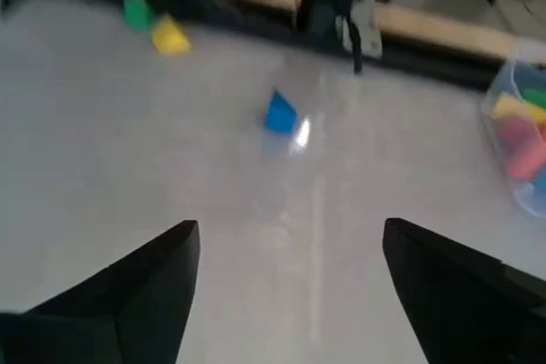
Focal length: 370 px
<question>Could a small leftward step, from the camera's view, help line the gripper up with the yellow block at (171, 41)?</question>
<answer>yes</answer>
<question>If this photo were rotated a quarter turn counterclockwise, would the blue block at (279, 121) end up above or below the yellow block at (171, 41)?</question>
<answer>above</answer>
